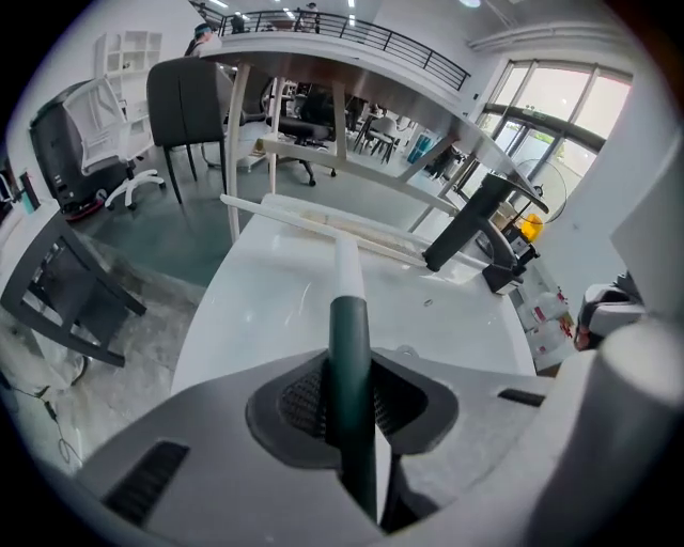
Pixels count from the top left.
Depth estimate for the sink at pixel (267, 305), please. Around 0.150 meters.
I want to know how far the squeegee at pixel (348, 352) is from the camera. Around 0.080 meters.
In terms of distance from the camera, does pixel (388, 128) exceed pixel (372, 280)? (yes/no) Yes.
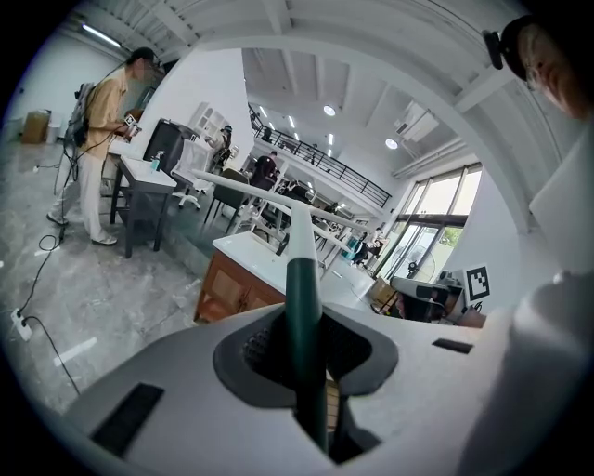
Depth estimate for the handle at pixel (305, 308), please. Around 0.077 meters.
I want to know how far pixel (236, 291) is from the camera. Around 0.728 meters.
In terms of distance from the camera, does pixel (201, 197) exceed pixel (301, 363)? (yes/no) Yes.
